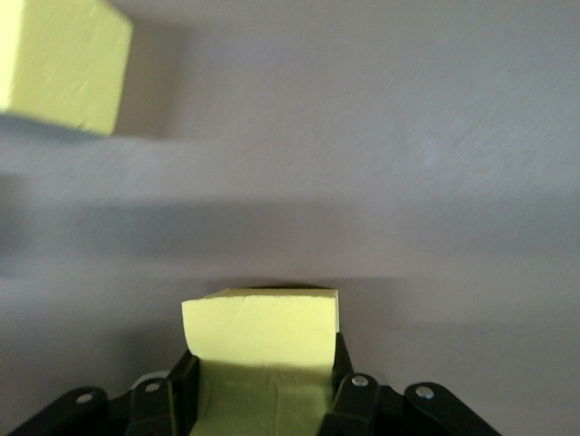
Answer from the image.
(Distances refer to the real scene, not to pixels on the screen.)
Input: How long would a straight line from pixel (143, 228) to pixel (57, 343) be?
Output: 3.4 inches
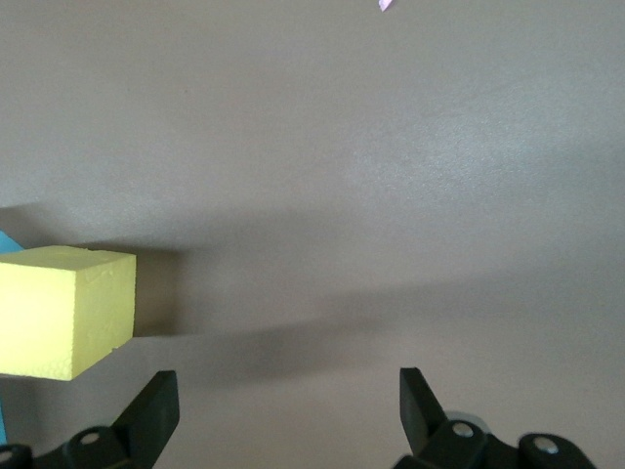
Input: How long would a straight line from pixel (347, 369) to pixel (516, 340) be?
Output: 4.5 inches
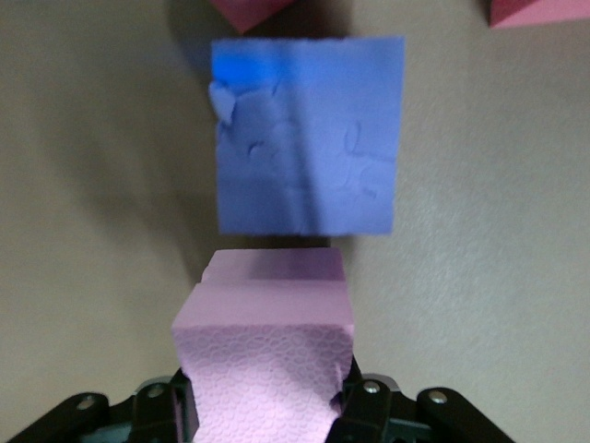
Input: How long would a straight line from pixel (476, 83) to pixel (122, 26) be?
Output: 6.4 inches
